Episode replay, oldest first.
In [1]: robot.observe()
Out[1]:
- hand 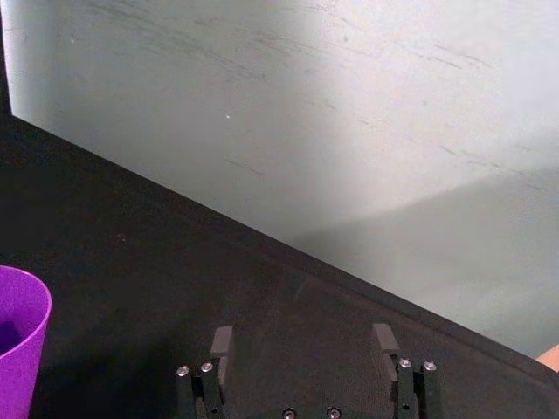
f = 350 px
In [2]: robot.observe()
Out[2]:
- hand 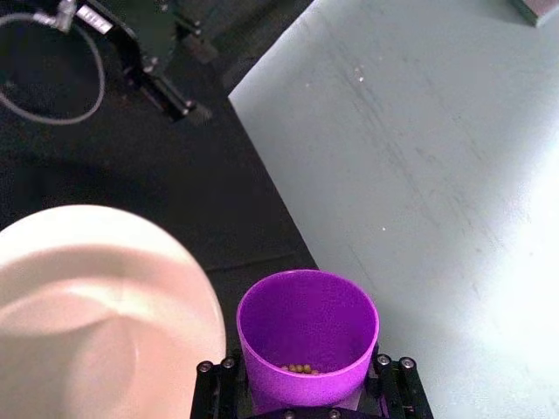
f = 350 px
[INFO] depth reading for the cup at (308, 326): 0.17m.
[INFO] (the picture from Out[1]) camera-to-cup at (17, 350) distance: 0.13m.
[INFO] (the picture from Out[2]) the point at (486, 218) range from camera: 0.66m.
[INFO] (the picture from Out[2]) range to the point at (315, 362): 0.17m.
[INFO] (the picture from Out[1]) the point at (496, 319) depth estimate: 0.70m.
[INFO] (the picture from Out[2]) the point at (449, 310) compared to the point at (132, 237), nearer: The point at (132, 237).
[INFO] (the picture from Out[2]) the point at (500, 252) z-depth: 0.65m.
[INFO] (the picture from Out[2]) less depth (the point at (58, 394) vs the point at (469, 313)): The point at (58, 394).
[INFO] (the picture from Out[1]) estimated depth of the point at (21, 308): 0.18m.
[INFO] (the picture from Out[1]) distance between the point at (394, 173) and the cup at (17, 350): 0.62m.
